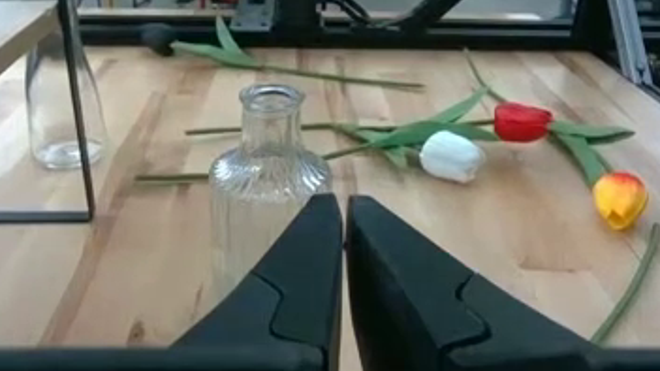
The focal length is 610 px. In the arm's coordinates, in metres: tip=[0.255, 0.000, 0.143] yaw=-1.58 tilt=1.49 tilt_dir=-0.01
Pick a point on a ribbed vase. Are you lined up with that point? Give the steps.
Ribbed vase: pixel (269, 155)
Where the gripper would land if lowered straight down: below the picture
Gap right in the picture: about -0.018 m
Gap up in the picture: about 0.148 m
Picture right, in the arm's axes = (cos(yaw), sin(yaw)) = (cos(-1.58), sin(-1.58)) = (-0.009, -1.000)
Picture up, in the arm's axes = (-sin(yaw), cos(yaw)) = (1.000, -0.009)
Move = gap right * picture right + gap up * picture up = -0.018 * (-0.009, -1.000) + 0.148 * (1.000, -0.009) = (0.148, 0.017) m
New position = tip + move = (0.255, 0.000) + (0.148, 0.017) = (0.403, 0.017) m
Distance to move = sqrt(0.148^2 + 0.017^2) = 0.149 m
Lined up (within 0.02 m)? 0.149 >= 0.02, so no
